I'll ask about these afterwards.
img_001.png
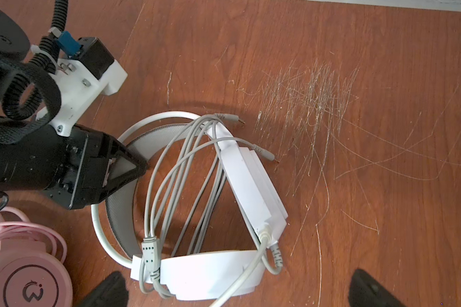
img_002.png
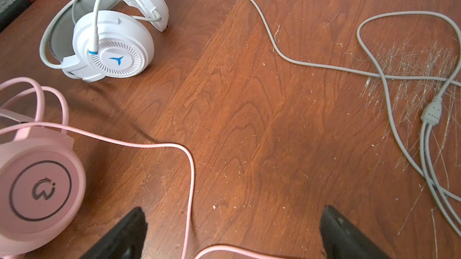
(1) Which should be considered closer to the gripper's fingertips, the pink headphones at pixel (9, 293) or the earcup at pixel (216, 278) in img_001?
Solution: The earcup
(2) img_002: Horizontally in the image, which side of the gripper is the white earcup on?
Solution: Left
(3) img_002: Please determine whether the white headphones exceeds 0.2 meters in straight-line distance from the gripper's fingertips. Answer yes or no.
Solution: Yes
